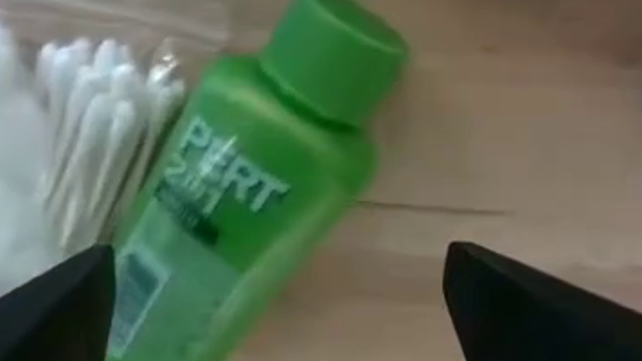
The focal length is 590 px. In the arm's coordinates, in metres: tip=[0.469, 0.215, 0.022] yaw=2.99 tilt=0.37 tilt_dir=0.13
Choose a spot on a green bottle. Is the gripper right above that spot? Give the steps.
Green bottle: at (241, 207)
Going straight down, the gripper lands at: (299, 273)
Offset right in the image ~ -0.011 m
Offset up in the image ~ 0.012 m
Image right, in the arm's axes = (cos(yaw), sin(yaw)) = (cos(2.99), sin(2.99)) = (-0.989, 0.151)
Image up, in the arm's axes = (-sin(yaw), cos(yaw)) = (-0.151, -0.989)
Move = offset right * image right + offset up * image up = -0.011 * (-0.989, 0.151) + 0.012 * (-0.151, -0.989) = (0.009, -0.014) m
Goal = tip + move = (0.469, 0.215) + (0.009, -0.014) = (0.478, 0.201) m
Distance to move = sqrt(0.009**2 + (-0.014)**2) = 0.017 m
Lined up (within 0.02 m)? 0.017 < 0.02, so yes
